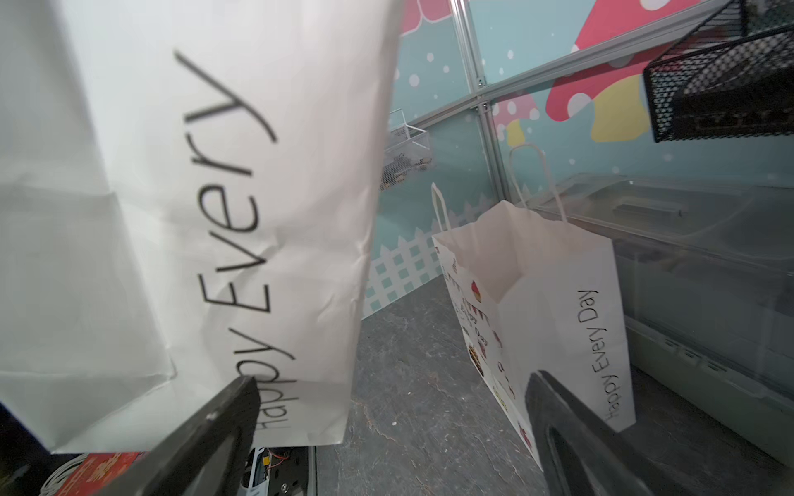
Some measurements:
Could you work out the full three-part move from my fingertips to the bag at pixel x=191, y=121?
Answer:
42 millimeters to the left; 83 millimeters up; 1 millimeter back.
